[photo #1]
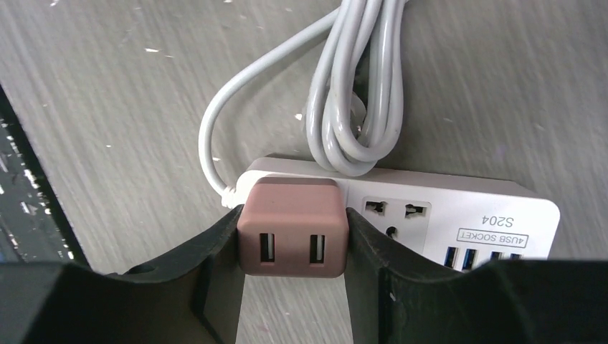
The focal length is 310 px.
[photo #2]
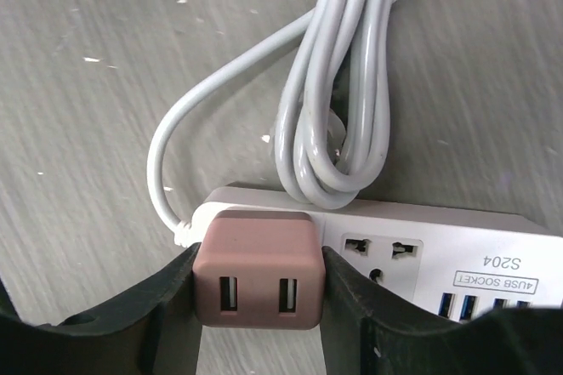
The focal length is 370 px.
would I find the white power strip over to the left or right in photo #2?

right

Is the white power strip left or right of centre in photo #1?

right

